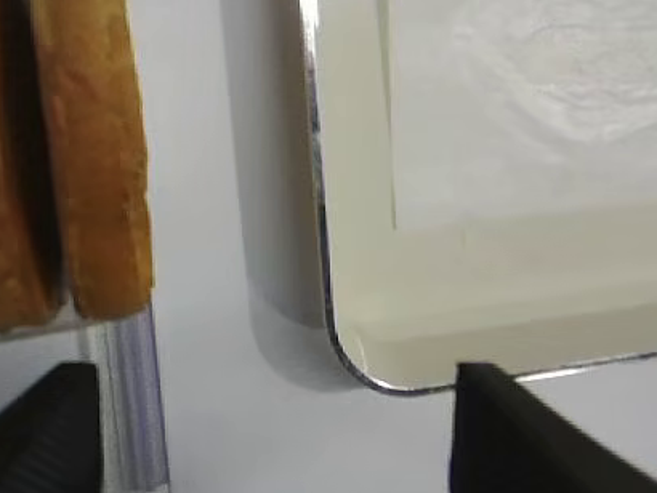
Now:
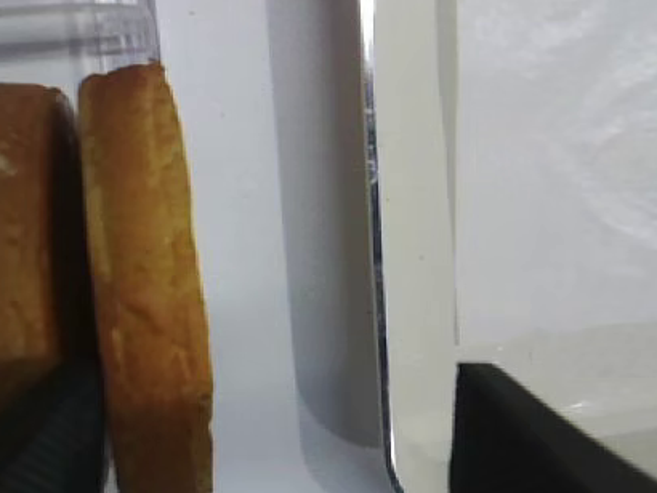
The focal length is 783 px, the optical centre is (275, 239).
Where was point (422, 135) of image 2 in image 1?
[357, 24]
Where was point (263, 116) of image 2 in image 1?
[209, 3]
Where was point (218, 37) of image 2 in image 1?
out of view
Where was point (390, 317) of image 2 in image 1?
[331, 198]
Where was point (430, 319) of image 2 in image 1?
[369, 201]
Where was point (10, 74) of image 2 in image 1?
out of view
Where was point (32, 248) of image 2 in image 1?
out of view
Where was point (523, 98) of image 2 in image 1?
out of view
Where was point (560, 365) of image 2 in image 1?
[491, 248]
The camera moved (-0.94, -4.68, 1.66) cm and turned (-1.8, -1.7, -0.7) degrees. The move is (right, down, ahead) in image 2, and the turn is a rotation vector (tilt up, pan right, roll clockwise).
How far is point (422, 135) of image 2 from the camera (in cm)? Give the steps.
Same point in image 1: (357, 24)
Lens distortion: small
Without the rotation = (357, 24) rotated by (1.8, 1.7, 0.7) degrees = (384, -2)
Shift in y = -2 - 135 = -137 px
Pixels from centre = -2 - 239 = -241 px
Depth = (focal length * move down - pixels from centre * move ahead) / shift = (783 * (-4.68) - (-241) * 1.66) / (-137) = (-3664.44 - (-400.06)) / (-137) = -3264.38 / (-137) = 23.8 cm
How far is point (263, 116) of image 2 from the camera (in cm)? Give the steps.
Same point in image 1: (209, 3)
Lens distortion: small
Without the rotation = (209, 3) rotated by (1.8, 1.7, 0.7) degrees = (235, -24)
Shift in y = -24 - 116 = -140 px
Pixels from centre = -24 - 239 = -263 px
Depth = (focal length * move down - pixels from centre * move ahead) / shift = (783 * (-4.68) - (-263) * 1.66) / (-140) = (-3664.44 - (-436.58)) / (-140) = -3227.86 / (-140) = 23.1 cm
